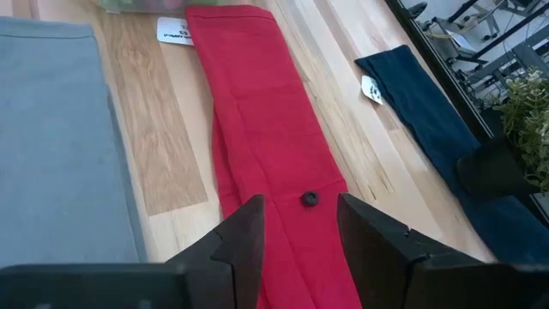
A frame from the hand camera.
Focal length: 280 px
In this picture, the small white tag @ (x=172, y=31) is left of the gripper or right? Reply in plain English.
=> For alignment with the small white tag @ (x=172, y=31), the direction of travel is left.
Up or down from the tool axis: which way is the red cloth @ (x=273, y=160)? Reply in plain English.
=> In gripper coordinates, the vertical direction toward the red cloth @ (x=273, y=160) is down.
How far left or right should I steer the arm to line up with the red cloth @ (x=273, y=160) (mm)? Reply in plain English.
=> With respect to the gripper tips, the lateral displacement of the red cloth @ (x=273, y=160) is 13 mm to the left.
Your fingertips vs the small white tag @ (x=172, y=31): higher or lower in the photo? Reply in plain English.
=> The fingertips are lower in the photo.
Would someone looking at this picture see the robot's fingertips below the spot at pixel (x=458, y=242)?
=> No.
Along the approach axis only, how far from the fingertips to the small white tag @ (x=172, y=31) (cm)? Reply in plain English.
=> The remaining forward travel before the fingers are even with the small white tag @ (x=172, y=31) is 21.5 cm.
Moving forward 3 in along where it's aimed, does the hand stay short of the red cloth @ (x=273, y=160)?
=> Yes.
